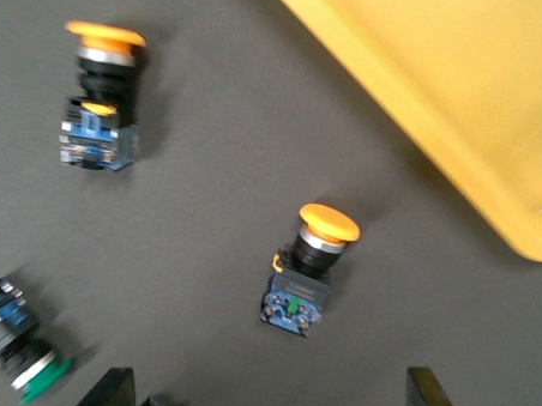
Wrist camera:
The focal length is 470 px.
What's the straight distance from the point at (x=31, y=261) over to the point at (x=399, y=270) in cm? No need to be exact.
Answer:
25
Along the viewing direction, how far away is the point at (x=338, y=331) in cm? No need to be exact.
Answer:
32
Tell me the distance from the camera to the point at (x=31, y=261). Measure in cm. No need to be exact.
Answer:
32
Is the point at (x=399, y=270) at less than 50 centimetres from the camera? Answer yes or no.
Answer:
Yes.
For the log: distance between the point at (x=214, y=180) and the point at (x=338, y=331) in cm? No need to be exact.
Answer:
14
Estimate how far the point at (x=501, y=351) lies from the point at (x=499, y=144) in the physical scene. Measure in cm. No need to be exact.
Answer:
15
What depth would a depth sensor at the camera report for the point at (x=214, y=180) in cm? No need to be exact.
Answer:
30
Would you say the point at (x=278, y=55) lies more than 46 centimetres from where the camera is? Answer yes or no.
Answer:
No.
